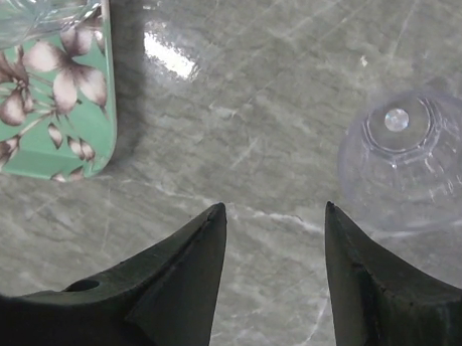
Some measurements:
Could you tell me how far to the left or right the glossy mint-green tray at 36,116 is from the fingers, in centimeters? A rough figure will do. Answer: 16 centimeters to the left
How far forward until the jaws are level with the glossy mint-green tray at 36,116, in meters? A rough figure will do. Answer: 0.11 meters
